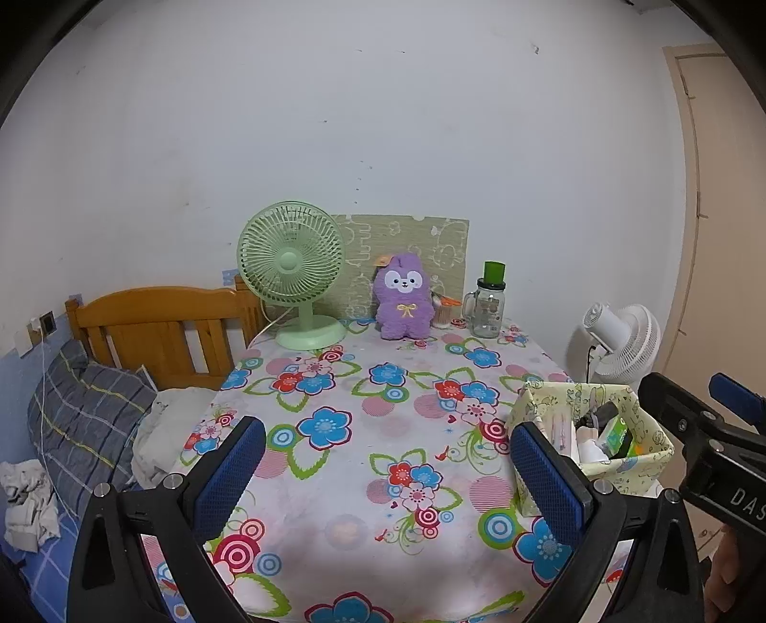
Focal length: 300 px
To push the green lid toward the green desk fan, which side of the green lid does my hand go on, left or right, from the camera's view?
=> right
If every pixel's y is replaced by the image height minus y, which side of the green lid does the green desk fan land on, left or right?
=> left
